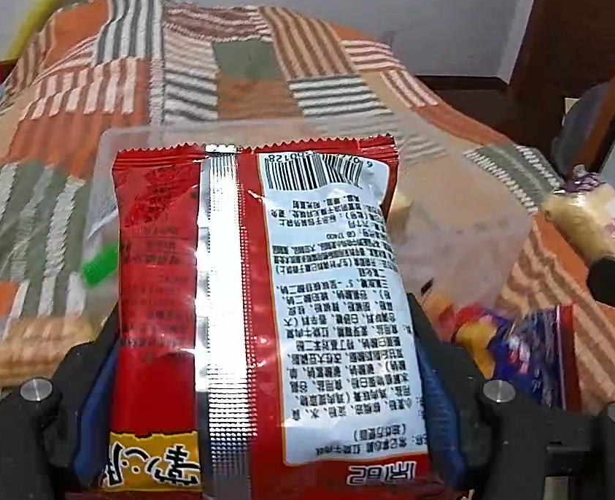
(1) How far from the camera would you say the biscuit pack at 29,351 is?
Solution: 207 millimeters.
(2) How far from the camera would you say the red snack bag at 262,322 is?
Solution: 90 millimeters.
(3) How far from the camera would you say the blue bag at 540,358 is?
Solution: 212 millimeters.
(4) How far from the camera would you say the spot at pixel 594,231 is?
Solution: 157 millimeters.
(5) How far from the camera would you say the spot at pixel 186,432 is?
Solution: 78 millimeters.
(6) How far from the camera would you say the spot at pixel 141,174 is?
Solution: 114 millimeters.
